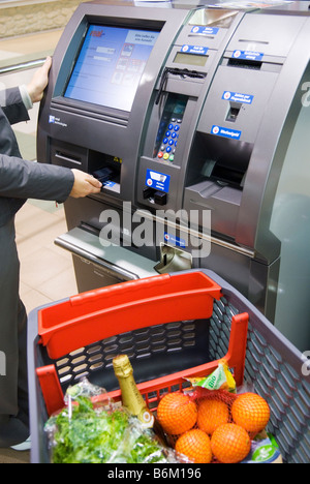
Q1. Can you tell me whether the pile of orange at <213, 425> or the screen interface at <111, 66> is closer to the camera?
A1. the pile of orange

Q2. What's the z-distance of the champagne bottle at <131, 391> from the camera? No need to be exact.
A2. about 1.4 metres

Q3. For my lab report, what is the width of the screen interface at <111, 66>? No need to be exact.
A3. about 0.3 metres

